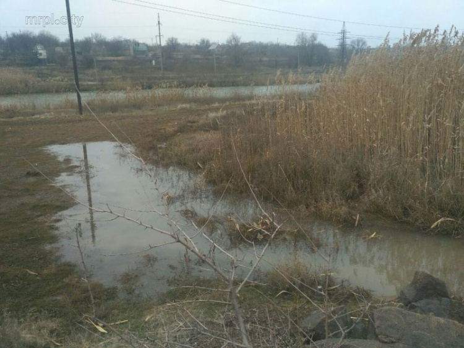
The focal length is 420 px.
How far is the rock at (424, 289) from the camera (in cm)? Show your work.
Edges: (398, 297), (448, 289)
Physical size ≈ 38.6 cm
Size in the image = √((448 − 398)² + (297 − 289)²) = 51 px
Depth = focal length × physical size / size in the image = 420 × 38.6 / 51 = 317.9 cm
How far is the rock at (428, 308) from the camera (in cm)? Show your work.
Edges: (410, 305), (450, 312)
Physical size ≈ 29.4 cm
Size in the image = √((450 − 410)² + (312 − 305)²) = 41 px
Depth = focal length × physical size / size in the image = 420 × 29.4 / 41 = 301.2 cm
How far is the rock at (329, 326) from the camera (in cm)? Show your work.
Edges: (300, 328), (351, 319)
Physical size ≈ 34.3 cm
Size in the image = √((351 − 300)² + (328 − 319)²) = 52 px
Depth = focal length × physical size / size in the image = 420 × 34.3 / 52 = 277.0 cm
